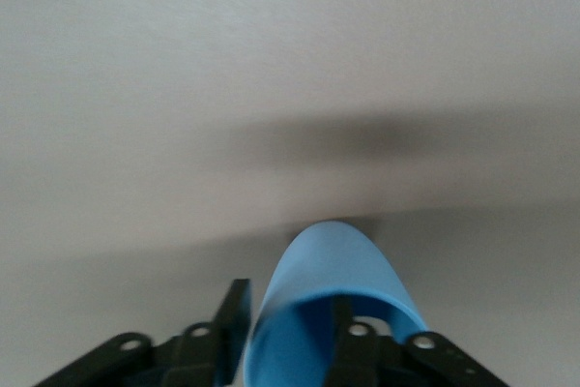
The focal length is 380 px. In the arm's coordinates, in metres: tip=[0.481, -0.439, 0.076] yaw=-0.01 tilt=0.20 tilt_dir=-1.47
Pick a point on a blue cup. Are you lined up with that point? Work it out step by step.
Blue cup: at (333, 261)
Going straight down, the gripper lands at: (290, 270)
Offset right in the picture ≈ 0.021 m
Offset up in the picture ≈ 0.011 m
Picture right, in the arm's axes = (cos(yaw), sin(yaw)) = (cos(-0.01), sin(-0.01)) = (1.000, -0.010)
Picture up, in the arm's axes = (-sin(yaw), cos(yaw)) = (0.010, 1.000)
Move = offset right * picture right + offset up * picture up = 0.021 * (1.000, -0.010) + 0.011 * (0.010, 1.000) = (0.021, 0.011) m
Target = tip + move = (0.481, -0.439) + (0.021, 0.011) = (0.502, -0.428) m
Length of the move = sqrt(0.021^2 + 0.011^2) = 0.024 m
Lined up (within 0.02 m)? 0.024 >= 0.02, so no
